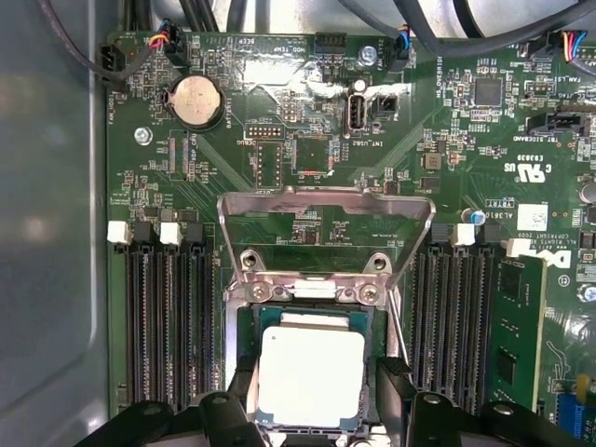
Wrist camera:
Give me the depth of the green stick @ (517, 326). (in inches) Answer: 5.6 inches
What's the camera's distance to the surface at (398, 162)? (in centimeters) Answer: 16.0 centimeters
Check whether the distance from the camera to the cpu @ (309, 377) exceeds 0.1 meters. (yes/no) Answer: Yes
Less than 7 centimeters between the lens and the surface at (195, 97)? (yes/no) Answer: No
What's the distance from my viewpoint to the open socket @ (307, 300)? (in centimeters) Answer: 15.9 centimeters
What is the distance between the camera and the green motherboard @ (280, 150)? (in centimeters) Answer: 16.0 centimeters
